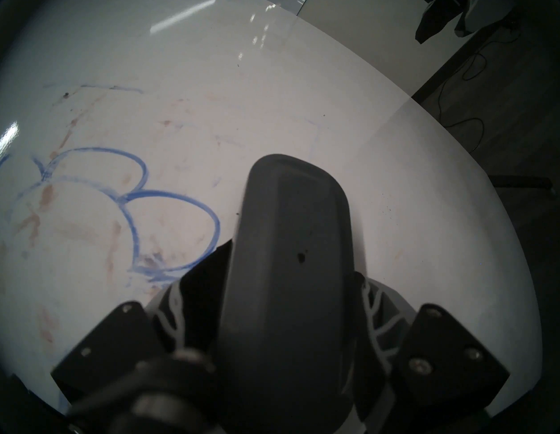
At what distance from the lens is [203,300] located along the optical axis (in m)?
0.076

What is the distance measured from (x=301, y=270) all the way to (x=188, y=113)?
111mm

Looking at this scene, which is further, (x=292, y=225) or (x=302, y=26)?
(x=302, y=26)

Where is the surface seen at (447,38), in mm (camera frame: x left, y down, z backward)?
(-1258, -1329, -1219)

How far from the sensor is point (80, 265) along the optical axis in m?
0.064

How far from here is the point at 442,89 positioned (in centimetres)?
148.8

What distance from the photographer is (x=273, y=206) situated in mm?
97

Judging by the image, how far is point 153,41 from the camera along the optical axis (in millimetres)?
143

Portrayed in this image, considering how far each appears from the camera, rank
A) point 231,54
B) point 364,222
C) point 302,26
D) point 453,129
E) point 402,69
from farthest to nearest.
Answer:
point 402,69, point 453,129, point 302,26, point 231,54, point 364,222

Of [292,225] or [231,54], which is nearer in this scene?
[292,225]

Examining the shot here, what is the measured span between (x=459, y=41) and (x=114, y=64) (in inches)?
86.76

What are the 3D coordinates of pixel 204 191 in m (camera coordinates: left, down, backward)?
(0.036, -0.012, -0.103)

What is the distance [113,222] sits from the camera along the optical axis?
0.077 m

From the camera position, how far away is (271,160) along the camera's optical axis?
0.113 m

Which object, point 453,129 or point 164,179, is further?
point 453,129

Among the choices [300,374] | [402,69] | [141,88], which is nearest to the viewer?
[300,374]

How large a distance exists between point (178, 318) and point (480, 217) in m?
0.483

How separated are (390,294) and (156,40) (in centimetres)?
23.3

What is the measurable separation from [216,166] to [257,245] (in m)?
0.056

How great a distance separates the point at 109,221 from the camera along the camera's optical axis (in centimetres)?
7.6

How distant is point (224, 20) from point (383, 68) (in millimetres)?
1835

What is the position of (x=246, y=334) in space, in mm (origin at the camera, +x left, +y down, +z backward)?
(10, 36, -65)

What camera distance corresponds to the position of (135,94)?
110 millimetres
